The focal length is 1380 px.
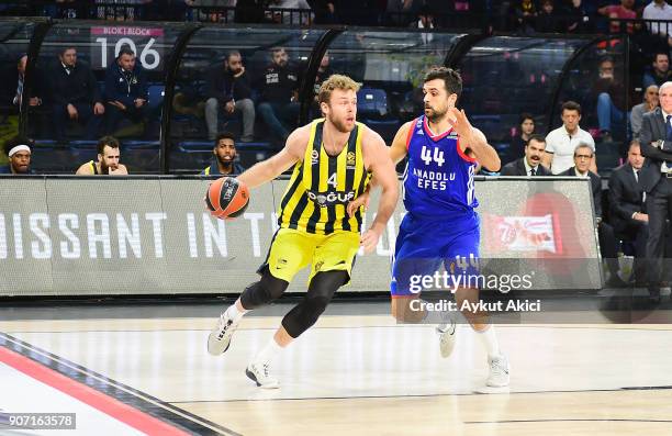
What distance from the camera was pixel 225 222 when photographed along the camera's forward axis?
1426 centimetres

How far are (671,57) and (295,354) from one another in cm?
1130

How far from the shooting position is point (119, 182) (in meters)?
14.2

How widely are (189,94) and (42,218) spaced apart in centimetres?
321

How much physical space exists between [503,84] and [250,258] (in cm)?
491

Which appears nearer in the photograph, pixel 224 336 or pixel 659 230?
pixel 224 336

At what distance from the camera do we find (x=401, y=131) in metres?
10.3

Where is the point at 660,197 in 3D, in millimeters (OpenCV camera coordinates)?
(3487, -224, 14883)

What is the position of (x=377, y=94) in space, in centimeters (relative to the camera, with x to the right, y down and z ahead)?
(51, -151, 1698)

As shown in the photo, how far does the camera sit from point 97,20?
16.1m

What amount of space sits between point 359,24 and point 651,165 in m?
5.95

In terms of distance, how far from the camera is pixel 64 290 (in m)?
13.9

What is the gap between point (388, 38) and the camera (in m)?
16.9

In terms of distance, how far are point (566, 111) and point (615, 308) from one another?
3.02m

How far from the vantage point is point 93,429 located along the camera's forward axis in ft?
25.1

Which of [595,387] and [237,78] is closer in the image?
[595,387]

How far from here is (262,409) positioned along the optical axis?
8.59 metres

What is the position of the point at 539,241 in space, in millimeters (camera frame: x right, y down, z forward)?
(2191, 248, 14898)

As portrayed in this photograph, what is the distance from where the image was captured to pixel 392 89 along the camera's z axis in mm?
17031

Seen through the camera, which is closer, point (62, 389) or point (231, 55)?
point (62, 389)

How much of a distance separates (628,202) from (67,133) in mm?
6542

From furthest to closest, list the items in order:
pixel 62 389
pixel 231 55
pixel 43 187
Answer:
pixel 231 55
pixel 43 187
pixel 62 389

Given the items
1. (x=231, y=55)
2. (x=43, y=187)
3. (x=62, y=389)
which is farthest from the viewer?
(x=231, y=55)
